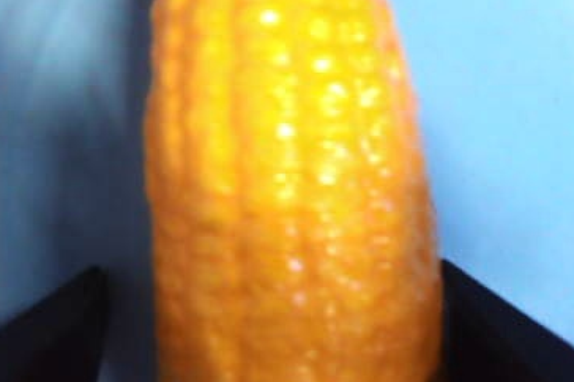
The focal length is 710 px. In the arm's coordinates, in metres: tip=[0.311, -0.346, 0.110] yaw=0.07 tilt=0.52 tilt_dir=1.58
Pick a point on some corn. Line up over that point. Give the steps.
Corn: at (300, 284)
Where the gripper would land: (277, 283)
Error right in the picture ≈ 0.001 m
Error up in the picture ≈ 0.002 m
Picture right, in the arm's axes = (cos(yaw), sin(yaw)) = (cos(0.07), sin(0.07)) = (0.998, 0.070)
Picture up, in the arm's axes = (-sin(yaw), cos(yaw)) = (-0.070, 0.998)
Move = error right × picture right + error up × picture up = 0.001 × (0.998, 0.070) + 0.002 × (-0.070, 0.998) = (0.001, 0.002) m
New position = tip + move = (0.311, -0.346) + (0.001, 0.002) = (0.312, -0.344) m
Length of the move = √(0.001² + 0.002²) = 0.002 m
Lined up before the move (within 0.02 m)? 0.002 < 0.02, so yes
